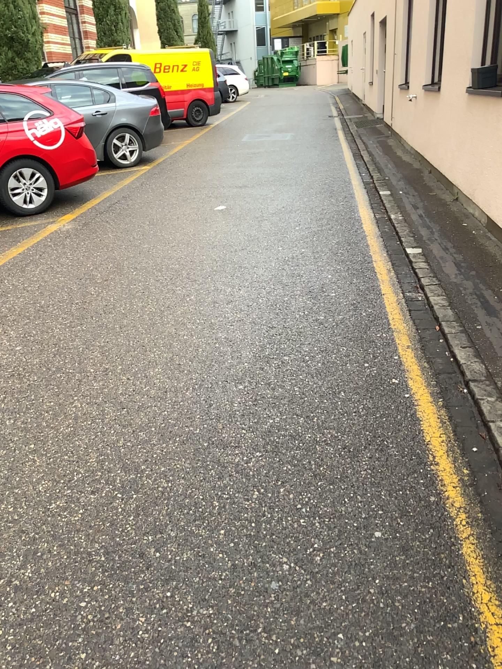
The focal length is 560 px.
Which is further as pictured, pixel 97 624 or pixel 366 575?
pixel 366 575

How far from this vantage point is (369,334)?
335cm

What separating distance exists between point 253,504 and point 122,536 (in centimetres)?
49

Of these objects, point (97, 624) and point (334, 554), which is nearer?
point (97, 624)

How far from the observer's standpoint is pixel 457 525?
195 cm

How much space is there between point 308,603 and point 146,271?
3225mm

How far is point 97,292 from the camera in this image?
4.10m

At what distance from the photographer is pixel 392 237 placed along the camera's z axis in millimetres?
4961

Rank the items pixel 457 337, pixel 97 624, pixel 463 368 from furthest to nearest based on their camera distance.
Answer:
pixel 457 337 → pixel 463 368 → pixel 97 624

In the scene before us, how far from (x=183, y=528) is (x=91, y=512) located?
0.36m

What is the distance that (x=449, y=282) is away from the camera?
12.9 ft

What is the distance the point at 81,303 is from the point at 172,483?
209 cm

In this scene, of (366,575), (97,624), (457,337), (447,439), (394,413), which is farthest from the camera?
(457,337)

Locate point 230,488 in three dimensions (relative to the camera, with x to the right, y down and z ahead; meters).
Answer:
(-0.08, 0.63, 2.18)

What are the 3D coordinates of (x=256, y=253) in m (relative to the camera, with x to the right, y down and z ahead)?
(0.05, -0.64, 4.80)

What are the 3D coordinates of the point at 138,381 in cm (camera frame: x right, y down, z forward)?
(-59, 29, 293)

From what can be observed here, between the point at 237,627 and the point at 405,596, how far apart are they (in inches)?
20.5

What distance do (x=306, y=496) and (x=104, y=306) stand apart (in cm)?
229

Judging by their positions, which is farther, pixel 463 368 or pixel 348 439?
pixel 463 368

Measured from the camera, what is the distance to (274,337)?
3.36 m

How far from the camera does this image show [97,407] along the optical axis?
2.72 meters

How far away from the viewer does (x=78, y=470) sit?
7.54 feet

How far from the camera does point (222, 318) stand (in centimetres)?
363
